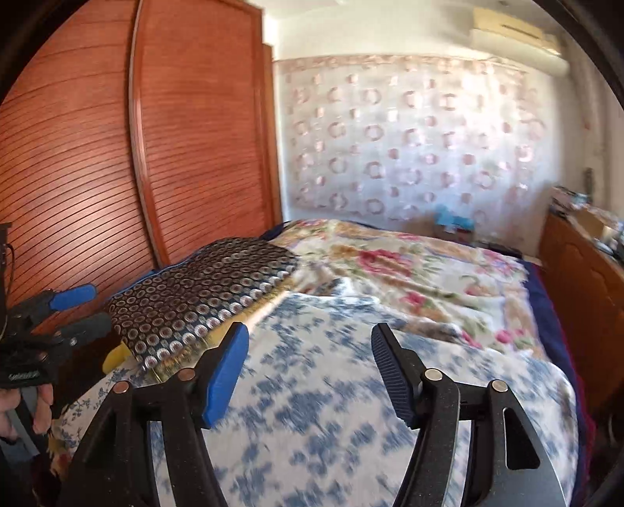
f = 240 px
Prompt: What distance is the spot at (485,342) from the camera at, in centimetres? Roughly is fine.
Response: 56

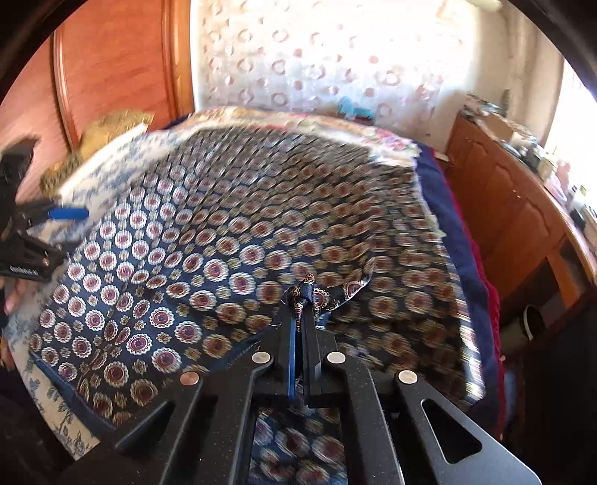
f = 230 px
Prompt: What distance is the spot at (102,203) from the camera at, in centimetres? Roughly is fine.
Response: 19

